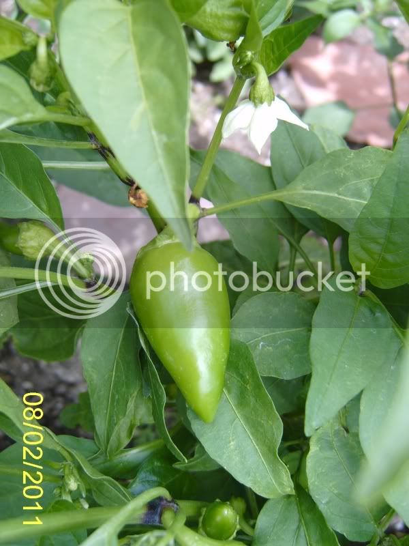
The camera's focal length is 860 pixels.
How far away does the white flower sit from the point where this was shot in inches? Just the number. 10.3
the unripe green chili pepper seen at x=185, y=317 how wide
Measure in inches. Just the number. 1.0
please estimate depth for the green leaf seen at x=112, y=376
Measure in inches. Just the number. 11.1
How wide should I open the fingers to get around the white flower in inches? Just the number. 0.9
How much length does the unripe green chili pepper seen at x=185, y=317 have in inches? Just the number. 2.3
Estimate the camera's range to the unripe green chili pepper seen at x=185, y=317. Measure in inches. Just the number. 10.1
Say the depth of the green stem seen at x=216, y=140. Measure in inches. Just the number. 10.6
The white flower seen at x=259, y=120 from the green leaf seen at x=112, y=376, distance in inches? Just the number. 3.8
